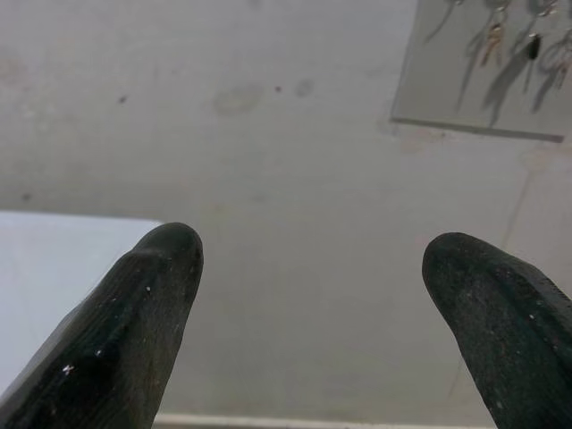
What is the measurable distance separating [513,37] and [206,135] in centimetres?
49.2

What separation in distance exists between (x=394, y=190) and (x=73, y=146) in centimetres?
56.0

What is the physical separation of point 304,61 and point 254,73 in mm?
79

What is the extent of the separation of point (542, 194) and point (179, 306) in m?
0.766

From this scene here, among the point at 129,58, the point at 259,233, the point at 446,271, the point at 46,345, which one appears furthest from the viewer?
the point at 259,233

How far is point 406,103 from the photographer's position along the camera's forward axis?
0.585 meters

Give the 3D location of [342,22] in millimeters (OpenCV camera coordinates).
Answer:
(79, -285, 531)

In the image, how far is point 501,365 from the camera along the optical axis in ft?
0.233

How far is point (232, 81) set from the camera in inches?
22.29

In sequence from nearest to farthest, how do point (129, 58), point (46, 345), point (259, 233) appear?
point (46, 345) → point (129, 58) → point (259, 233)

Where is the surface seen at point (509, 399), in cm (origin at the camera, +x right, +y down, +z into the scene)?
(4.2, 3.5, 6.9)

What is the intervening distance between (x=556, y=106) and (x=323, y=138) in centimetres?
37.9

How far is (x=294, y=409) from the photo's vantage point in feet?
2.976

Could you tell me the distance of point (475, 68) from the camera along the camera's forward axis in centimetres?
55.6

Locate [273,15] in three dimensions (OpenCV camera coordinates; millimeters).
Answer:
(-23, -292, 526)

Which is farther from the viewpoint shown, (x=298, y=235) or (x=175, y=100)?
(x=298, y=235)

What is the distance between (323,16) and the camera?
0.527 metres

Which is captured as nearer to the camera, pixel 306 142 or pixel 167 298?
pixel 167 298

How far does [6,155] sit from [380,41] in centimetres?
64.1

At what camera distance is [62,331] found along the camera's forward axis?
0.061 meters

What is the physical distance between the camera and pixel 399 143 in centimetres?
61.6

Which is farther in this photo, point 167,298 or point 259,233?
point 259,233

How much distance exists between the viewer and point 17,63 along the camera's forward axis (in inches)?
21.67
